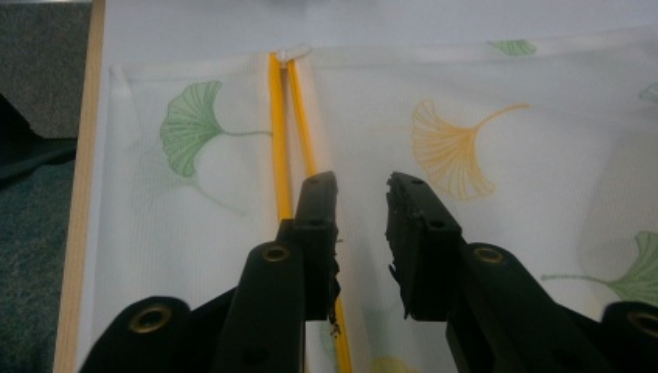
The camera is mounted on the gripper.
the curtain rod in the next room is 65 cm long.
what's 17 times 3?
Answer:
51
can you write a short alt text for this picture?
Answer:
a black two-fingered gripper reaches over sheer white fabric printed with fan-shaped leaves.
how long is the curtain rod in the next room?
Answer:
65 cm
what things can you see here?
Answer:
a black gripper, thin white fabric with a leaf print, yellow strips running down it, a pale surface with a wooden edge, and dark carpet.
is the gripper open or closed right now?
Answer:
it's open
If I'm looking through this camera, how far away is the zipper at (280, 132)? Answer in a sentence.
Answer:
From the viewpoint of this photo, the zipper at (280, 132) is 7.0 inches away.
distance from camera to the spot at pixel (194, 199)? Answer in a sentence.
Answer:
In camera coordinates, the spot at pixel (194, 199) has a depth of 6.5 inches.
